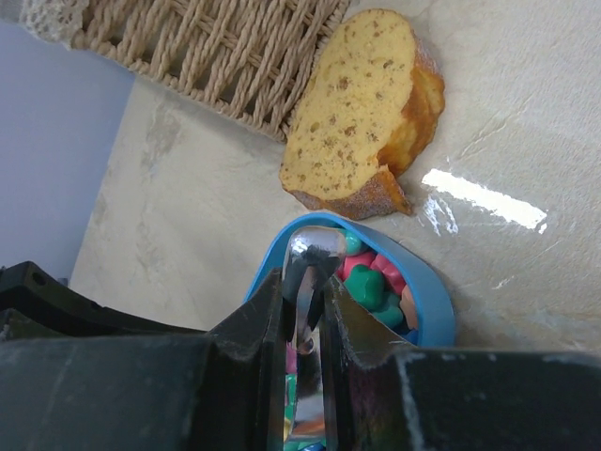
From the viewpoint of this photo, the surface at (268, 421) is 6.5 cm away.
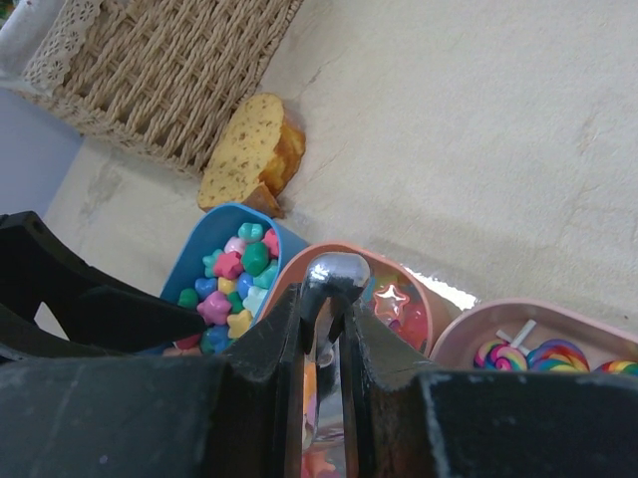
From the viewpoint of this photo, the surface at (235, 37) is 35.5 cm away.
